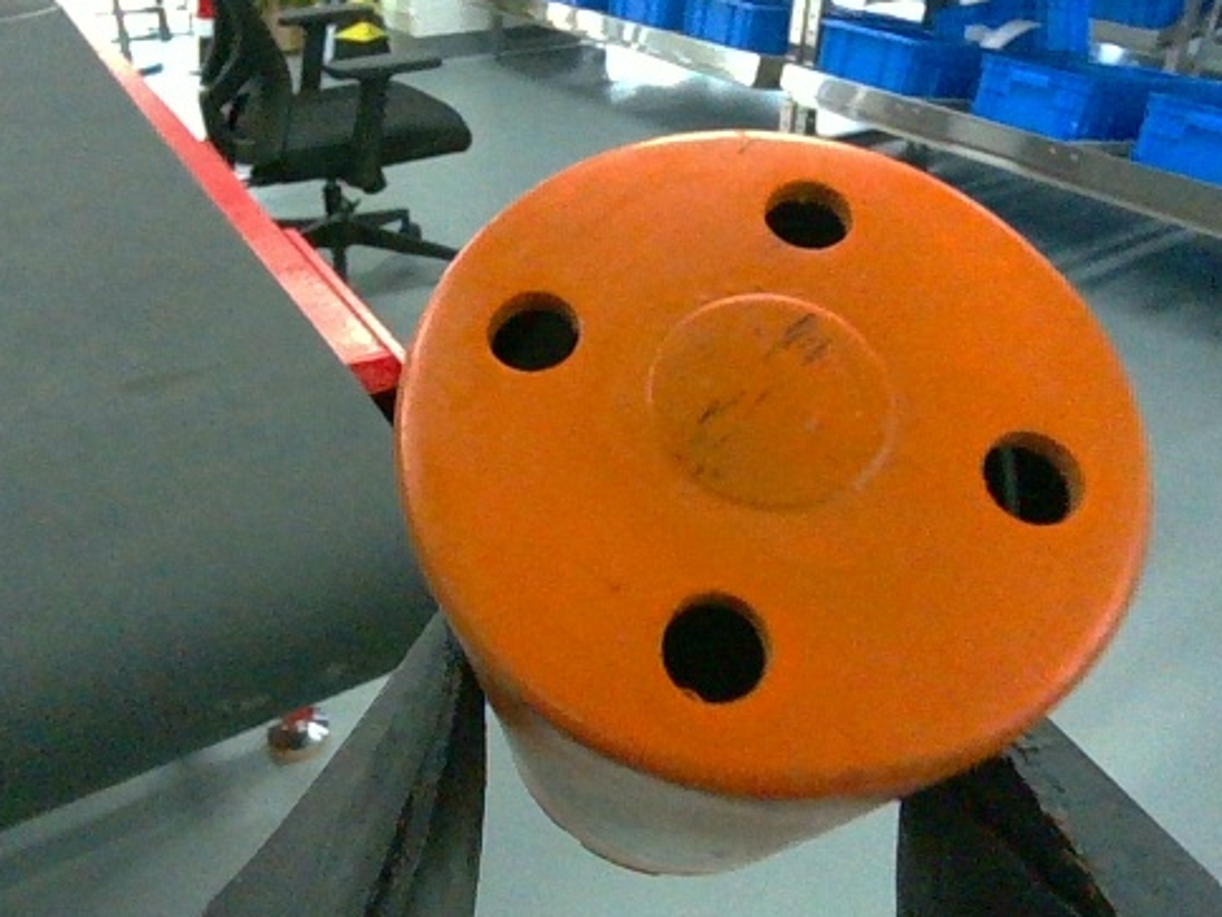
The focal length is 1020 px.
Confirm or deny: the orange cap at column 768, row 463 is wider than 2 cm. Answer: yes
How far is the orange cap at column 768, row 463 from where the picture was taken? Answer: approximately 6.2 cm
